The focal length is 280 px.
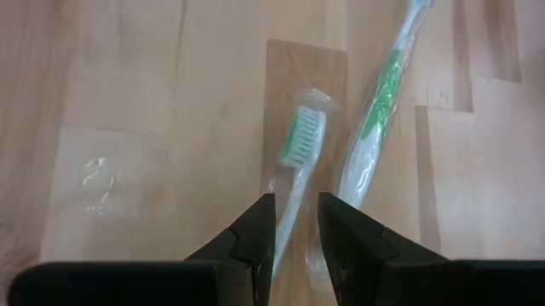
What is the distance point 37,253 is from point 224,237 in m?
0.092

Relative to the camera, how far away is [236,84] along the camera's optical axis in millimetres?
136

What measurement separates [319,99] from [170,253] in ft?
0.340

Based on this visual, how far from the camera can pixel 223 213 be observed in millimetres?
127

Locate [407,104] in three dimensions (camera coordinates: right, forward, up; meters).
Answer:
(0.078, 0.160, 0.030)

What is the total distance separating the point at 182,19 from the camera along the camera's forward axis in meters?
0.134

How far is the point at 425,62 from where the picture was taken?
6.60 inches

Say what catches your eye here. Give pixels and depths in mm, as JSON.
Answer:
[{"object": "wrapped green toothbrush", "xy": [298, 182], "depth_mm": 136}]

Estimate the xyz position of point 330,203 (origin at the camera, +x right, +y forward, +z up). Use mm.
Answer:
(19, 94, -16)

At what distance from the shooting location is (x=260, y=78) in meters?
0.140

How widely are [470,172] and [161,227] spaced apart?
6.89 inches

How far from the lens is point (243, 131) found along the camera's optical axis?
0.440 feet

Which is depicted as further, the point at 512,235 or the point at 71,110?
the point at 512,235

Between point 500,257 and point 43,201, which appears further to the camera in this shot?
point 500,257

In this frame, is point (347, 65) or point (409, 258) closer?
point (409, 258)

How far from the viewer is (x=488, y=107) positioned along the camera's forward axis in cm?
17.6

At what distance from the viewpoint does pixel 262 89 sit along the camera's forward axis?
0.140 m

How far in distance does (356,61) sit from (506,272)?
139mm
